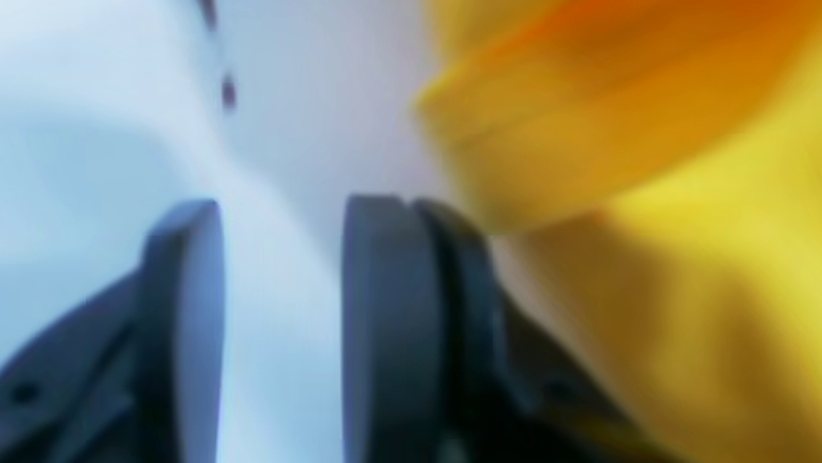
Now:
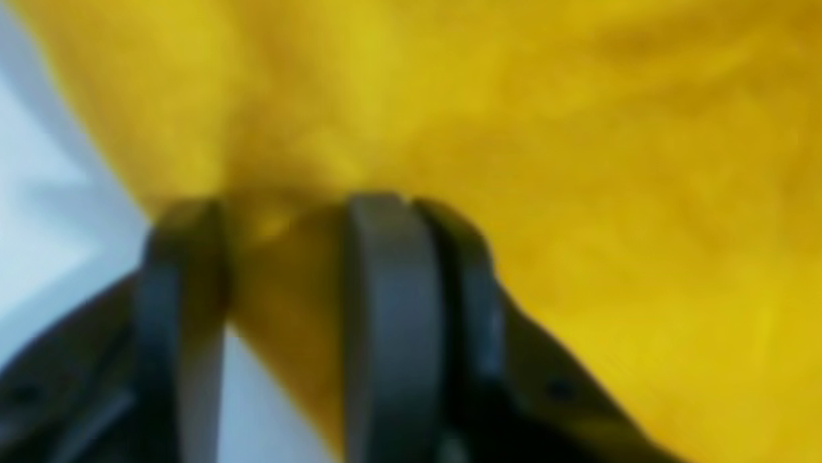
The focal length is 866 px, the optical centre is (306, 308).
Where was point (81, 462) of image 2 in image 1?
on the gripper
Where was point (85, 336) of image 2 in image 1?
on the gripper
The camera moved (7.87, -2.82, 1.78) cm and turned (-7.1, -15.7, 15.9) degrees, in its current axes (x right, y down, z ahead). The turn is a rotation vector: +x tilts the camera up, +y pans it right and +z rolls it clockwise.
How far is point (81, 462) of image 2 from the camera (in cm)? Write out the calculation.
Match in image 1: it moves with the camera, so can't triangulate
Estimated depth ≈ 8.1 cm
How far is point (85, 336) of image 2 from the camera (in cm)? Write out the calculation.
Match in image 1: it moves with the camera, so can't triangulate
Estimated depth ≈ 9.5 cm
